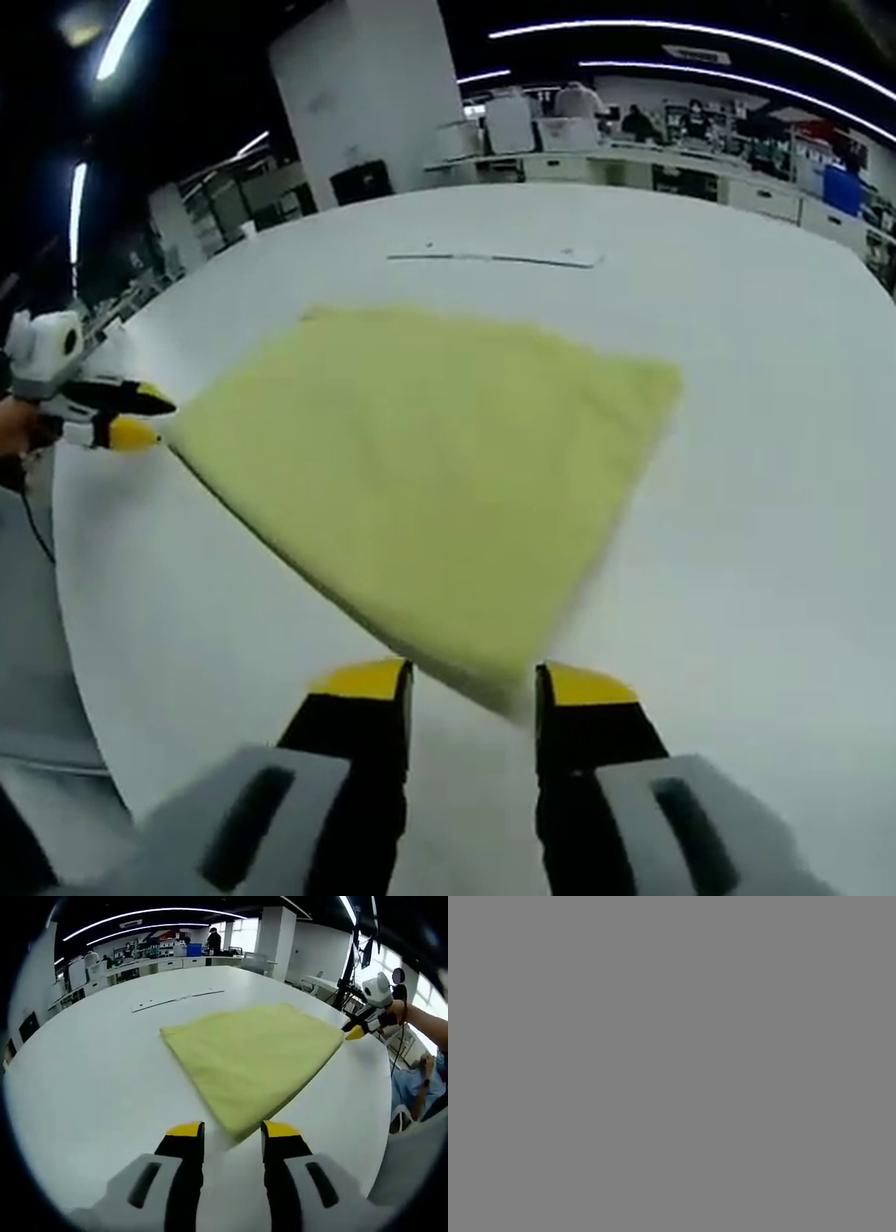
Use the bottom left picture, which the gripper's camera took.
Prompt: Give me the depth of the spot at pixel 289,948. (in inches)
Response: 126.7

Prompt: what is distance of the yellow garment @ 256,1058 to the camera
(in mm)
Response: 210

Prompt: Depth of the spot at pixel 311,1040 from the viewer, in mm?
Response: 272

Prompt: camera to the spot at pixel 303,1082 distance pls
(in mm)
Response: 188

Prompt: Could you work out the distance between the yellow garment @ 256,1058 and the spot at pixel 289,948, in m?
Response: 4.823

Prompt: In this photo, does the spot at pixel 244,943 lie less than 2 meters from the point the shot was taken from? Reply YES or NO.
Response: NO

